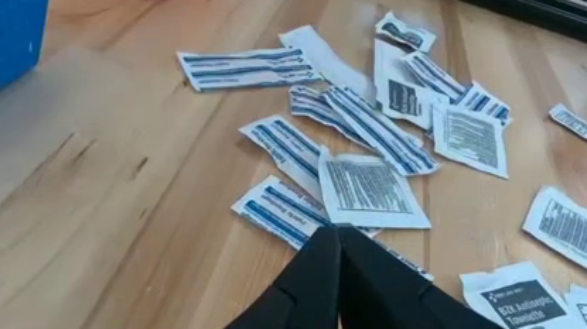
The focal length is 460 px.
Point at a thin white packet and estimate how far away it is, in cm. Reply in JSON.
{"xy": [412, 37], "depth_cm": 38.8}
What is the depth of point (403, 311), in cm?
6.6
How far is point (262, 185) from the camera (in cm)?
22.0
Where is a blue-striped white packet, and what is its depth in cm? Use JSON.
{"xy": [273, 67], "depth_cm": 30.2}
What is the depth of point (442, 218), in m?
0.235
